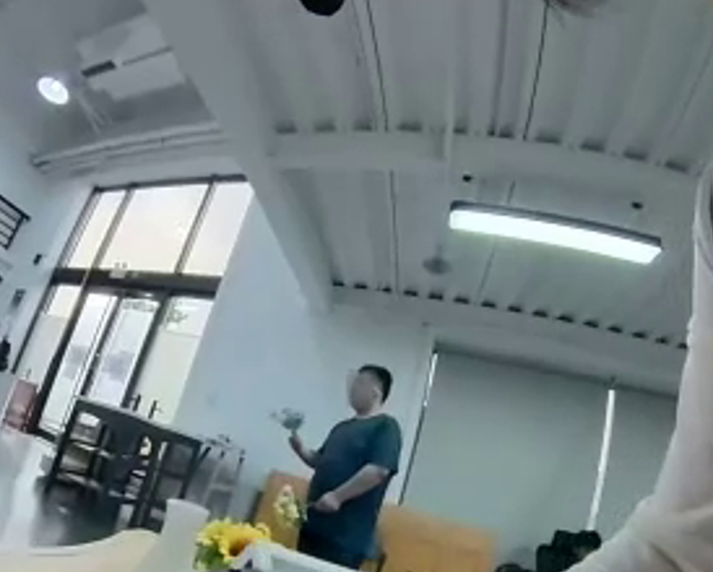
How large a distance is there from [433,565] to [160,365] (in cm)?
353.3

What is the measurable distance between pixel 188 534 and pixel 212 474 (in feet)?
9.253

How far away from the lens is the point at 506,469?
10.978ft

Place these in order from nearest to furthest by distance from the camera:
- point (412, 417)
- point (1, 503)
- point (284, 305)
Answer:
point (1, 503) → point (412, 417) → point (284, 305)

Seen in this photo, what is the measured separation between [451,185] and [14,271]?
21.285 feet

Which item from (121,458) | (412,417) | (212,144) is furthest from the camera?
(212,144)

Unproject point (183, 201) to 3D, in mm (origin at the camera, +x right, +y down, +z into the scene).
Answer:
(-2415, -1317, 5389)

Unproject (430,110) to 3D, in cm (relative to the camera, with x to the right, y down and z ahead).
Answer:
(40.9, -91.1, 212.1)

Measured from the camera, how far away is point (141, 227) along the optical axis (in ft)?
17.241

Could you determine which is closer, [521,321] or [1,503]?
[1,503]

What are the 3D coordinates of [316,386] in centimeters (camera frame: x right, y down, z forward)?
(-35.7, 94.3, 367.2)

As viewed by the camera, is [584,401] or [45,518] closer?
[45,518]

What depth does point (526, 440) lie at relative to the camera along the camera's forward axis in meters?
3.452

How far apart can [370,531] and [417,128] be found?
6.993ft

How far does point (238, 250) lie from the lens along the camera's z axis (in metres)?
4.504

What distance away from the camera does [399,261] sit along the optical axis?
3466 millimetres

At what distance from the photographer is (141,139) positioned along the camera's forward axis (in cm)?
515.4

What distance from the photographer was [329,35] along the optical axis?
5.924 ft

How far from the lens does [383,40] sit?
1.801 meters

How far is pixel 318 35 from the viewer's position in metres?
1.809

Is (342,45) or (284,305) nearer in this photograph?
(342,45)

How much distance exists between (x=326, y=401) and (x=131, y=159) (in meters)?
4.761

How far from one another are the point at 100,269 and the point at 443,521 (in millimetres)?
5307
